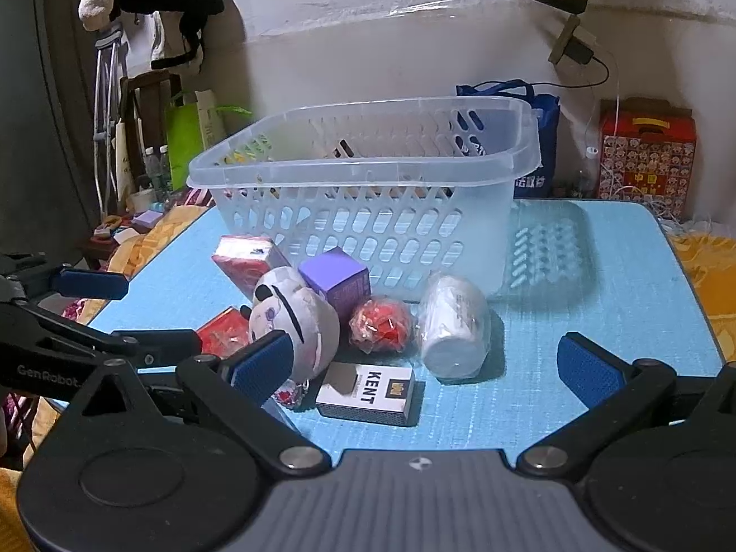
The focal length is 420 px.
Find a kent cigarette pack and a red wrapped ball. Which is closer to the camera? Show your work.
Kent cigarette pack: pixel (368, 393), depth ≈ 24.1 cm
Red wrapped ball: pixel (383, 323), depth ≈ 27.3 cm
Compare the depths: 24.1 < 27.3
Closer to the camera: kent cigarette pack
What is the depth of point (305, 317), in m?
0.241
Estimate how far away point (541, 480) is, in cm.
5.1
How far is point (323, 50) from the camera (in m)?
1.073
